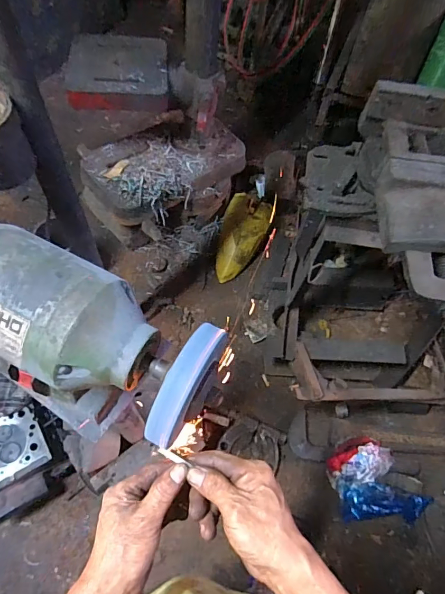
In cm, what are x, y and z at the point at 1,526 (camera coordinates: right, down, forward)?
(-60.9, 63.1, 110.6)

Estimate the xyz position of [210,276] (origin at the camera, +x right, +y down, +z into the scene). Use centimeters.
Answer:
(-4.7, -7.9, 151.8)

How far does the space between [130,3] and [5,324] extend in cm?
260.2

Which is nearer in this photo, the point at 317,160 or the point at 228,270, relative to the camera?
the point at 317,160

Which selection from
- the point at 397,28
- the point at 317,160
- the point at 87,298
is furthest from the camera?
the point at 397,28

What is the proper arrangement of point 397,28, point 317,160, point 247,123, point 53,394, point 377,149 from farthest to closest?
point 247,123
point 397,28
point 317,160
point 377,149
point 53,394

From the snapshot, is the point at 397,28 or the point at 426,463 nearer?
the point at 426,463

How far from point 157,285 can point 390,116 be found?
0.963 m

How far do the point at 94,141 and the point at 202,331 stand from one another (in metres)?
2.022

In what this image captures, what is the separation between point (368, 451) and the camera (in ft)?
3.997

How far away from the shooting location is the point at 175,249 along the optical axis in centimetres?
156.9

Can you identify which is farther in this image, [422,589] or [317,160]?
[422,589]

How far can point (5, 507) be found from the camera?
3.447 ft

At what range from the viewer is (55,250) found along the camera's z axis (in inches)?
16.48

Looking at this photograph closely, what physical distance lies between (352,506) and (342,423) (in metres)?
0.230

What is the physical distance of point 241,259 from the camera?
151.8cm

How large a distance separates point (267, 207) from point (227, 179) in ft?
0.628

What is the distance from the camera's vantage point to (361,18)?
170.1cm

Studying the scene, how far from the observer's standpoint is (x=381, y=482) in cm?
119.3

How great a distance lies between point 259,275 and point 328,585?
123.6 centimetres

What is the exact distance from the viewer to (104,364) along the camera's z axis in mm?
382

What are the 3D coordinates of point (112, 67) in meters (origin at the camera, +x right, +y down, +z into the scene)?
(-0.344, -0.718, 1.260)

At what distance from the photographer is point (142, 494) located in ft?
1.254
